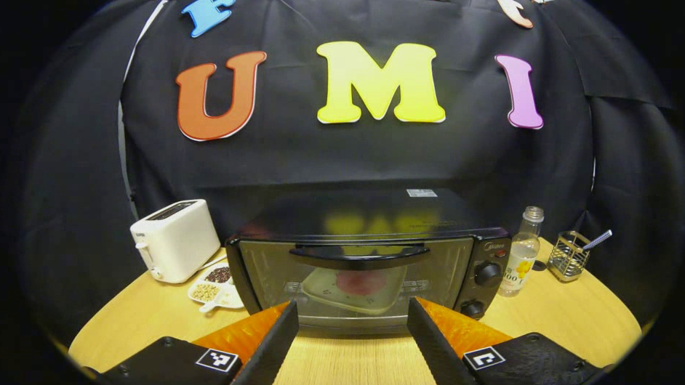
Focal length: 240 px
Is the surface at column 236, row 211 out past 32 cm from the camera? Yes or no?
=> yes
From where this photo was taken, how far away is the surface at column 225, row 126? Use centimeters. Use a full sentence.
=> From the lens, the surface at column 225, row 126 is about 57 cm away.
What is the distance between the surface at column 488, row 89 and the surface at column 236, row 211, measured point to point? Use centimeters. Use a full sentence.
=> The actual distance between the surface at column 488, row 89 and the surface at column 236, row 211 is close to 82 cm.
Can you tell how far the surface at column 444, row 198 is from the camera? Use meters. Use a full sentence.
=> Looking through the camera, the surface at column 444, row 198 is about 0.36 m away.
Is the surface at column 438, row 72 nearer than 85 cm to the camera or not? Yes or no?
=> yes
